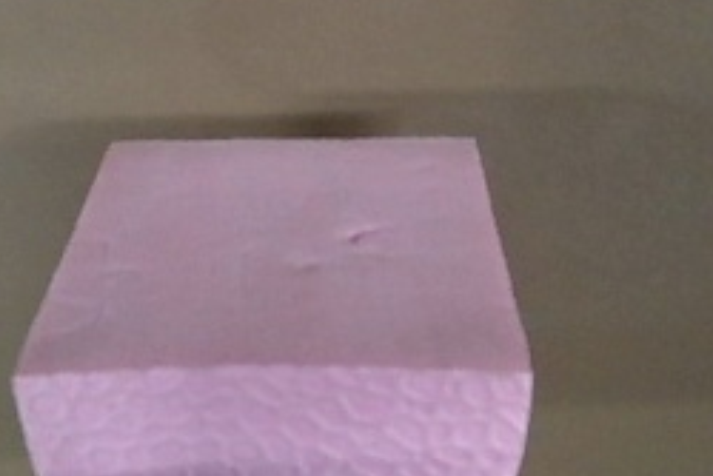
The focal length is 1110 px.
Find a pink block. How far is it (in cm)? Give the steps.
Location: (275, 380)
Endpoints: (27, 436), (523, 436)
Size in pixels = 523 − 27 = 496 px
True size ≈ 5.8 cm
Depth = focal length × true size ÷ size in pixels = 1110 × 5.8 ÷ 496 = 13.0 cm
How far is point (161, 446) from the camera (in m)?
0.128
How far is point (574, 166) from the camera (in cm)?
22.5
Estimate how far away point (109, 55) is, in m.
0.214
